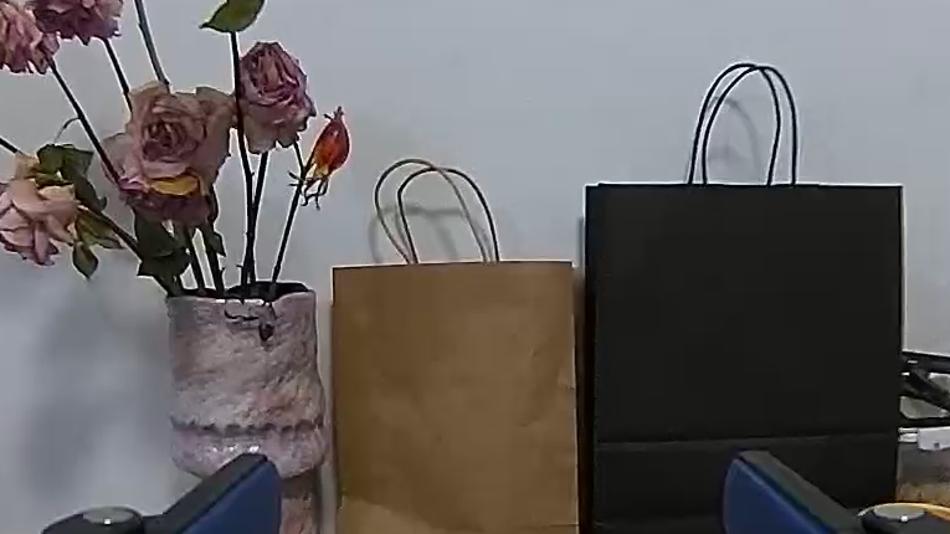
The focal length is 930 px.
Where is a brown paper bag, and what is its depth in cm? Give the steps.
Location: (451, 362)
Edges: (332, 375), (574, 372)
Apparent size = sqrt((574 - 332)^2 + (375 - 372)^2) = 242 px
Real size ≈ 20.8 cm
Depth = focal length * real size / apparent size = 930 * 20.8 / 242 = 79.9 cm
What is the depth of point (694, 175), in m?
0.807
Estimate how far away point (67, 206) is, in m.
0.625
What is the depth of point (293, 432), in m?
0.721
